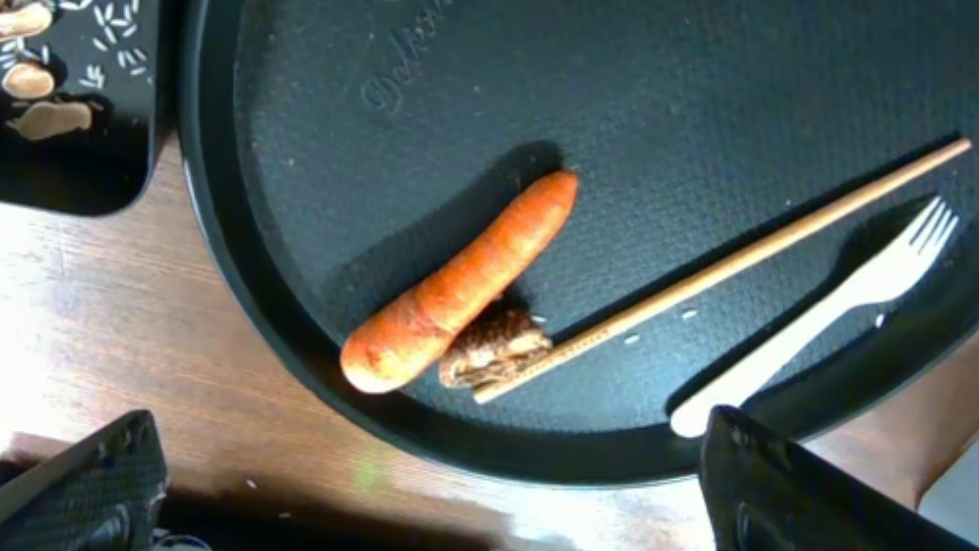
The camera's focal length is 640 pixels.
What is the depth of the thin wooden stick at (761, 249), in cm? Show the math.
Physical size ≈ 24.2 cm
Opposite edges: (475, 398), (969, 141)
Size in the image = √((969 − 475)² + (398 − 141)²) = 557 px
Distance from the camera = focal length × physical size ÷ size in the image = 640 × 24.2 ÷ 557 = 27.8 cm
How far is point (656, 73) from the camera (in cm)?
25.0
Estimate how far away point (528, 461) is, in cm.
32.8
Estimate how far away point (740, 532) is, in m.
0.09
